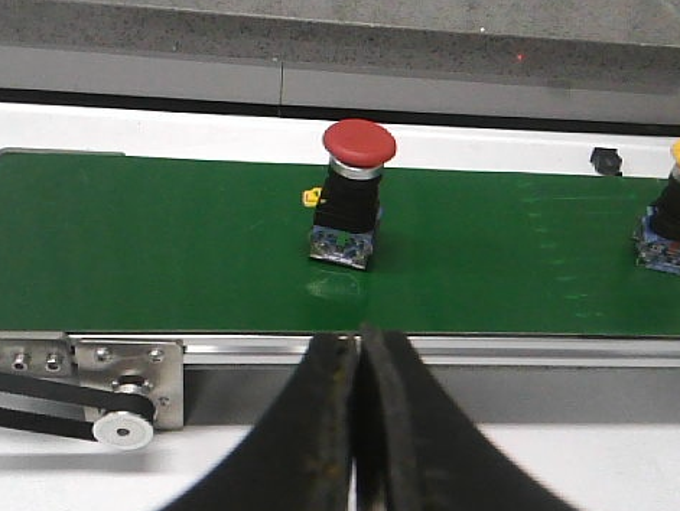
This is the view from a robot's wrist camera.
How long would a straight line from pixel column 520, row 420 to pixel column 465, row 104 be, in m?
roughly 0.333 m
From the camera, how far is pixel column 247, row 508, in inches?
Estimated at 2.7 in.
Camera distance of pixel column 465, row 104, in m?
0.647 m, roughly.
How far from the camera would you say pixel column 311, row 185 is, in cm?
Close to 45.0 cm.
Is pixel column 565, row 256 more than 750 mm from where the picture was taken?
No.
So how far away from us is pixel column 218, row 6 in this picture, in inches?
Its depth is about 23.0 in.
